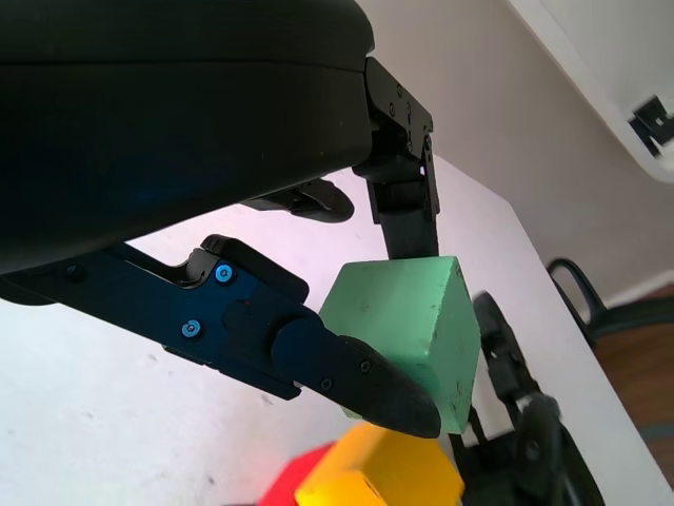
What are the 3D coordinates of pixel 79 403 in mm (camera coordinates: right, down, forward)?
(-119, 71, 189)

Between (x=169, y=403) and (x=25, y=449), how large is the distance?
0.197 ft

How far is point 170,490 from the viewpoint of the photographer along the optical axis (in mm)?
192

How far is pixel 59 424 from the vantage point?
0.592ft

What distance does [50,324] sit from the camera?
0.198 meters

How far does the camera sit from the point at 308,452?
0.768ft

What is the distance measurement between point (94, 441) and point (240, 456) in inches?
2.83

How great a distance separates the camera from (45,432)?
17.6 cm

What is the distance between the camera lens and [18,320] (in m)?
0.190

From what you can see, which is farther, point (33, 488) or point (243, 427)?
point (243, 427)

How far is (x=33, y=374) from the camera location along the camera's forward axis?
184 millimetres

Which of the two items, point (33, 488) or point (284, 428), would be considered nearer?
point (33, 488)

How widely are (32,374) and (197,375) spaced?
0.250 feet

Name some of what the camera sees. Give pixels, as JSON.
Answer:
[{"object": "yellow block", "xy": [385, 475]}, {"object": "green block", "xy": [410, 326]}]

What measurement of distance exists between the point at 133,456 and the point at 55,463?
1.21 inches

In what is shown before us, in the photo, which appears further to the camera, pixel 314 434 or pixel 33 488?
pixel 314 434

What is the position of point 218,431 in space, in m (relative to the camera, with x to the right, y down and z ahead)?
(-0.063, 0.098, 0.220)

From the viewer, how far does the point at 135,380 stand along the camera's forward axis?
0.209 m
